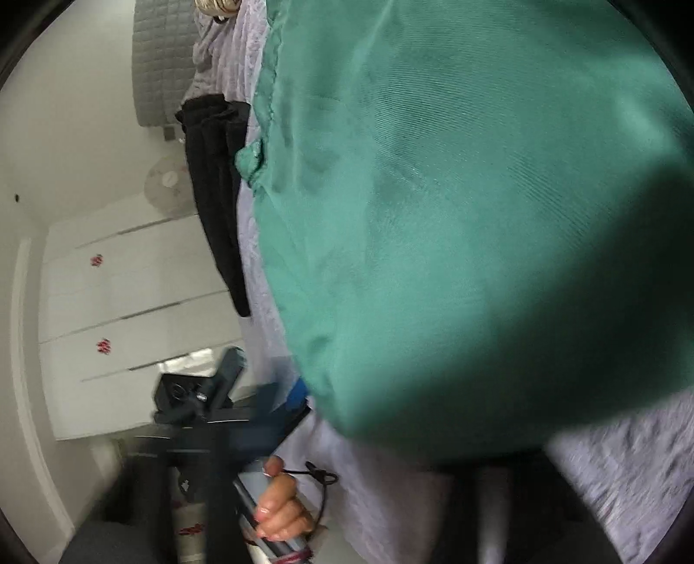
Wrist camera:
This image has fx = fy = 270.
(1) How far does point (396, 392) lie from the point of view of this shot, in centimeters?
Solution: The camera is separated from point (396, 392) by 10.8 cm.
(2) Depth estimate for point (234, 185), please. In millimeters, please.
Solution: The distance between the lens and point (234, 185) is 362 mm.
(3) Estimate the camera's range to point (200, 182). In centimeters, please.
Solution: The z-distance from the camera to point (200, 182) is 37.3 cm.
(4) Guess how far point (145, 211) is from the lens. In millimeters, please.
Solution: Point (145, 211) is at a depth of 1581 mm.
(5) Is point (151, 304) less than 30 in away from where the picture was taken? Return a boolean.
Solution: false
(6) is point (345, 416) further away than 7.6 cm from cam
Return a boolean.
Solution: true
